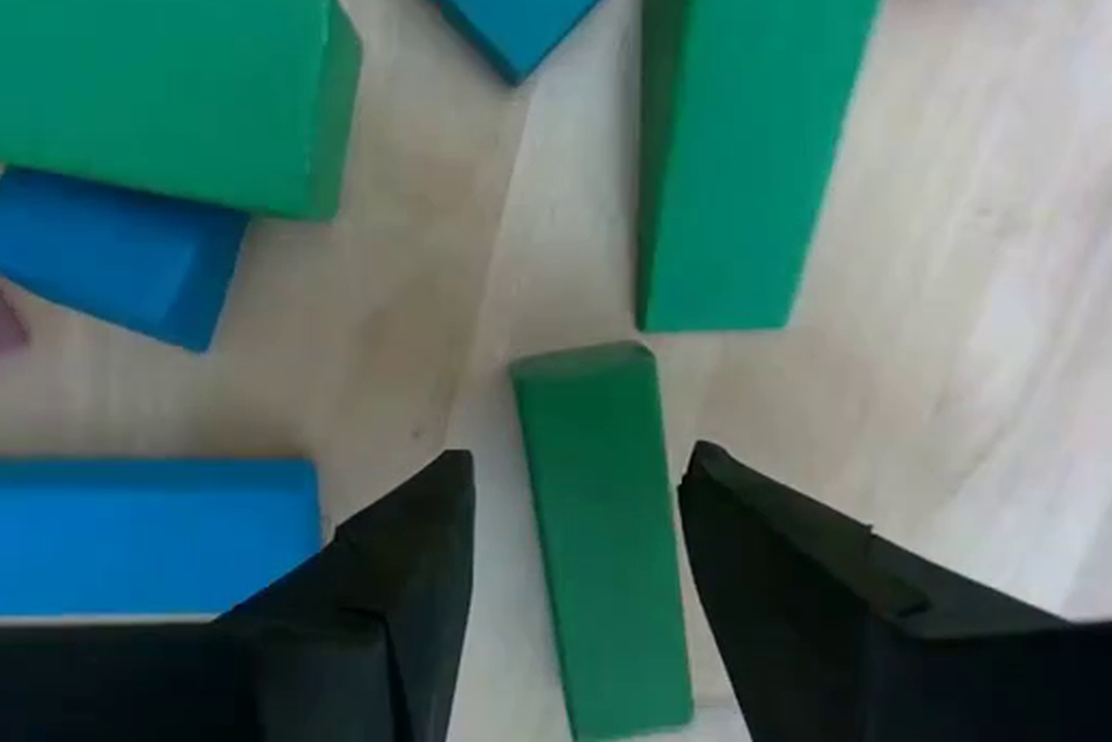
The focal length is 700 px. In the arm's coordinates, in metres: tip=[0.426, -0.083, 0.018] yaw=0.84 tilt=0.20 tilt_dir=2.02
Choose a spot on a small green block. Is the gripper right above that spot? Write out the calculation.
Small green block: pixel (601, 532)
Going straight down, the gripper lands at: (574, 458)
Error right in the picture ~ 0.006 m
Error up in the picture ~ -0.014 m
Picture right, in the arm's axes = (cos(yaw), sin(yaw)) = (cos(0.84), sin(0.84)) = (0.667, 0.745)
Picture up, in the arm's axes = (-sin(yaw), cos(yaw)) = (-0.745, 0.667)
Move = error right * picture right + error up * picture up = 0.006 * (0.667, 0.745) + (-0.014) * (-0.745, 0.667) = (0.014, -0.005) m
New position = tip + move = (0.426, -0.083) + (0.014, -0.005) = (0.440, -0.088) m
Distance to move = sqrt(0.014**2 + (-0.005)**2) = 0.015 m
Lined up (within 0.02 m)? 0.015 < 0.02, so yes
